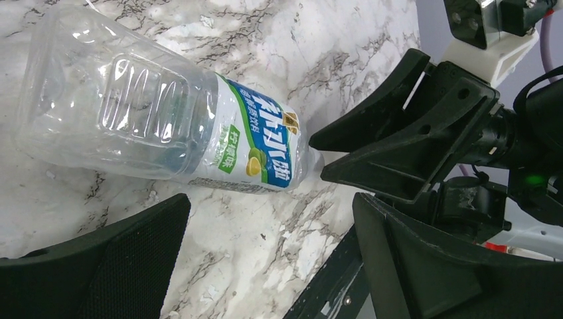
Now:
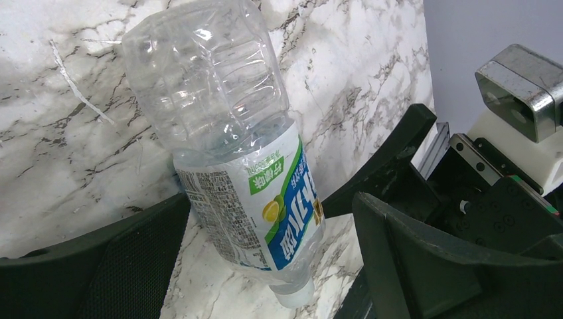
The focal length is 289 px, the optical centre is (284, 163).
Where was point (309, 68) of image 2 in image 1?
[295, 20]
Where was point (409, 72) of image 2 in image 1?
[400, 53]
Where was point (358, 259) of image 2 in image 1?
[343, 223]
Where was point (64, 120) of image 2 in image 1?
out of view
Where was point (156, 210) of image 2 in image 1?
on the gripper
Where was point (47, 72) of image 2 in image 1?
out of view
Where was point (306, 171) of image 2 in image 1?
moved
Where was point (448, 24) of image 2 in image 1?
[439, 15]
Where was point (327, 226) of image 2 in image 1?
[311, 178]
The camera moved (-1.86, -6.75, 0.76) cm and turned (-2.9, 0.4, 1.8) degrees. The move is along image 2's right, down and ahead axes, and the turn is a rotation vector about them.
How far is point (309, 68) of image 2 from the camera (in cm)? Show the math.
Same point in image 1: (295, 20)
Lens distortion: small
With the camera's turn undone = (295, 20) rotated by (2.9, -0.4, -1.8) degrees = (288, 1)
Parallax in y = 1 - 68 = -67 px
Pixels from centre = 1 - 163 = -162 px
Depth = (focal length × move down - pixels from centre × move ahead) / parallax = (289 × (-6.75) - (-162) × 0.76) / (-67) = (-1950.75 - (-123.12)) / (-67) = -1827.63 / (-67) = 27.3 cm
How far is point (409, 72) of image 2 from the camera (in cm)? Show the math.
Same point in image 1: (400, 53)
Lens distortion: small
With the camera's turn undone = (400, 53) rotated by (2.9, -0.4, -1.8) degrees = (396, 33)
Parallax in y = 33 - 72 = -39 px
Pixels from centre = 33 - 163 = -130 px
Depth = (focal length × move down - pixels from centre × move ahead) / parallax = (289 × (-6.75) - (-130) × 0.76) / (-39) = (-1950.75 - (-98.8)) / (-39) = -1851.95 / (-39) = 47.5 cm
